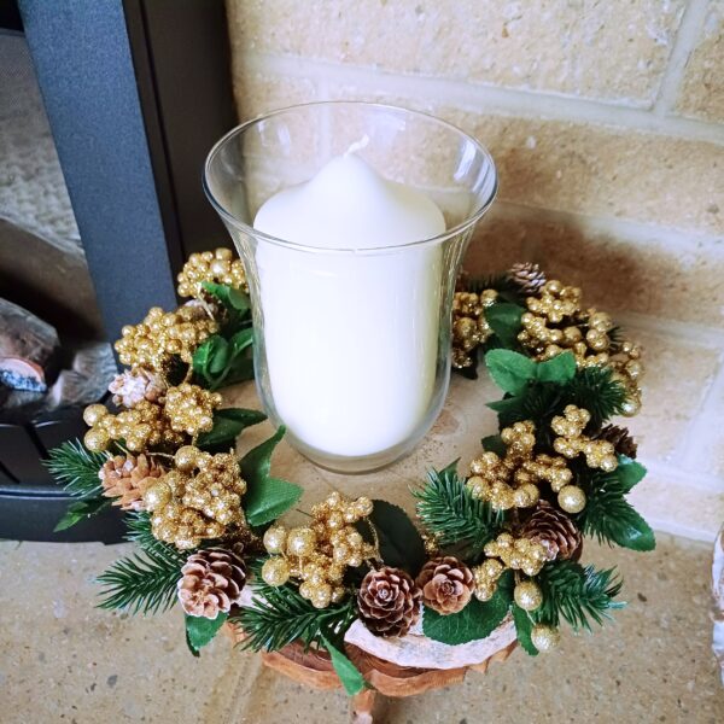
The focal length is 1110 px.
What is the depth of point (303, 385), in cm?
56.8
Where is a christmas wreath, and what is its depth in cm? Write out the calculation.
Pixel: (362, 538)
Edges: (58, 480), (642, 476)
Size in pixels = √((642 - 58)² + (480 - 476)²) = 584 px
Real size ≈ 29.3 cm
Depth = focal length × real size / size in pixels = 1110 × 29.3 / 584 = 55.7 cm
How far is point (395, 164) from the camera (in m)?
0.674
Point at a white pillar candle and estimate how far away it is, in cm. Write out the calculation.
Pixel: (350, 309)
Edges: (348, 152), (352, 456)
Size in pixels = √((352 - 348)² + (456 - 152)²) = 304 px
Real size ≈ 14.8 cm
Depth = focal length × real size / size in pixels = 1110 × 14.8 / 304 = 54.0 cm
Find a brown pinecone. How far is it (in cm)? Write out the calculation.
Pixel: (211, 582)
Edges: (186, 612), (240, 547)
Size in pixels = √((240 - 186)² + (612 - 547)²) = 85 px
Real size ≈ 4.0 cm
Depth = focal length × real size / size in pixels = 1110 × 4.0 / 85 = 52.2 cm
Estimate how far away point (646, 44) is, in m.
0.612
